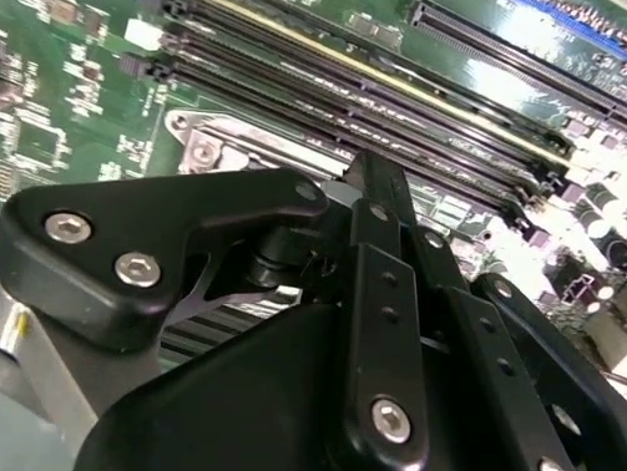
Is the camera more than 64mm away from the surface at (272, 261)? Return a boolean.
true
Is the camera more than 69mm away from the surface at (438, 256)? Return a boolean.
true
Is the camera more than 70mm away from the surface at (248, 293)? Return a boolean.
true
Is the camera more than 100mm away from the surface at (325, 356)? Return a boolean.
false
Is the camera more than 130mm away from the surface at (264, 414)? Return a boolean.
false
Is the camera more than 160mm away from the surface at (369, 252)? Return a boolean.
false
